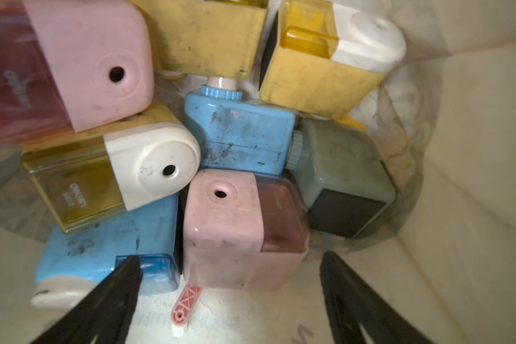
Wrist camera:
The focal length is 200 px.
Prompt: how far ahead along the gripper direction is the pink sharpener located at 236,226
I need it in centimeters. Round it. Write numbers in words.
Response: four centimetres

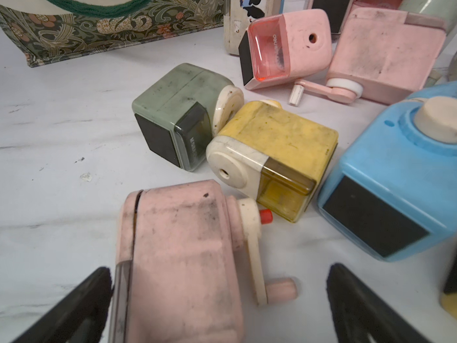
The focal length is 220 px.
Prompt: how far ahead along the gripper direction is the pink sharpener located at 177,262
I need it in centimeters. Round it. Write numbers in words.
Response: one centimetre

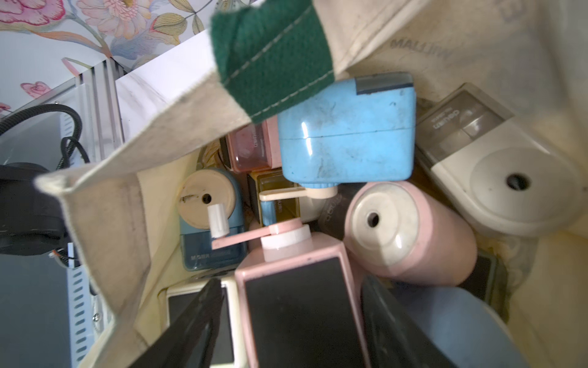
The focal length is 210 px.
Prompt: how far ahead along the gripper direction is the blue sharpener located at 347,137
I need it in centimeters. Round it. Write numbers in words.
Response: six centimetres

